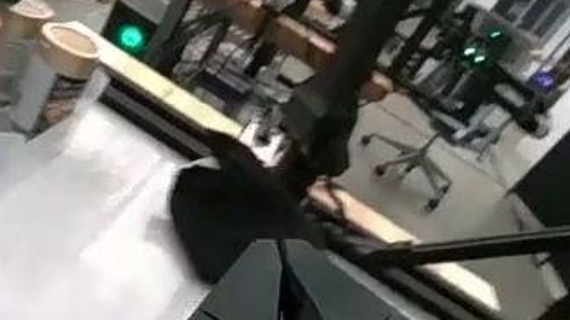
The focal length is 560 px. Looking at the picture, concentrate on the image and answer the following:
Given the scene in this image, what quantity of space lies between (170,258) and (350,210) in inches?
13.30

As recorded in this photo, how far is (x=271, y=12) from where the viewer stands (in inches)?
63.58

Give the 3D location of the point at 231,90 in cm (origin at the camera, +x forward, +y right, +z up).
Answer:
(257.4, -25.3, 31.6)

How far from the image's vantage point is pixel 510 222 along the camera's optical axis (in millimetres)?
4221

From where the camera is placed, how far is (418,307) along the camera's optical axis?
702 millimetres

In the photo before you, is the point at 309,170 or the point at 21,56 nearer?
the point at 21,56

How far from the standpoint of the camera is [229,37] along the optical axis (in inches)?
97.42

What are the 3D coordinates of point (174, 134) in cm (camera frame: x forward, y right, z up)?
(68.9, -13.9, 3.2)

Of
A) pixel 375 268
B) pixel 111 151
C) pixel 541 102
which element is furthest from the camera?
pixel 541 102

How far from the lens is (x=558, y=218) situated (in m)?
4.075

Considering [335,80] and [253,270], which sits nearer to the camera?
[253,270]

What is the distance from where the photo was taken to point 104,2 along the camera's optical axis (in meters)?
3.298

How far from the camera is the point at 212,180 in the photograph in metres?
0.577

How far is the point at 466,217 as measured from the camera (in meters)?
3.800

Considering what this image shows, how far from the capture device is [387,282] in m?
0.702

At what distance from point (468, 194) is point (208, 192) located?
3.889 m

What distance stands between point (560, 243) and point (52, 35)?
57.7cm

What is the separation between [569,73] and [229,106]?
3.142m

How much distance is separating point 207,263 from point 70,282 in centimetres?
13.5

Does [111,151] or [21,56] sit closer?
[21,56]

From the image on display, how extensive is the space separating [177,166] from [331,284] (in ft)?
1.929

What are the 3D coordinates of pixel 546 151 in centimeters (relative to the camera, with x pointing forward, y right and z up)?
(448.4, 198.3, 6.3)

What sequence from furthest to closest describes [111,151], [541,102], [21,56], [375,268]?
[541,102] → [375,268] → [111,151] → [21,56]
